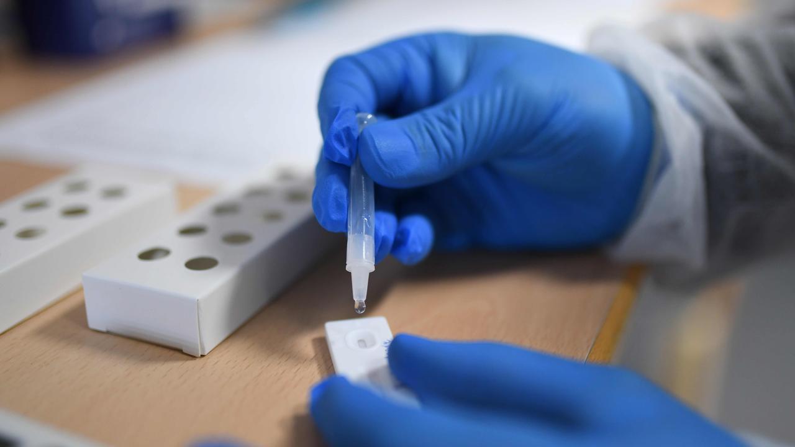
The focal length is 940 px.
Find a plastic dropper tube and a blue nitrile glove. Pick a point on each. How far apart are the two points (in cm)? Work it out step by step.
Plastic dropper tube: at (361, 226), depth: about 29.7 cm
Blue nitrile glove: at (484, 143), depth: about 32.8 cm
Difference across the image: about 5.1 cm
Depth difference = 32.8 - 29.7 = 3.1 cm
Distance = sqrt(difference across the image^2 + depth difference^2) = sqrt(5.1^2 + 3.1^2) = 6.0 cm
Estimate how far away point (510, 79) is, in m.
0.33
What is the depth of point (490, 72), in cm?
33.8
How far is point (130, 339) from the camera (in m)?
0.30
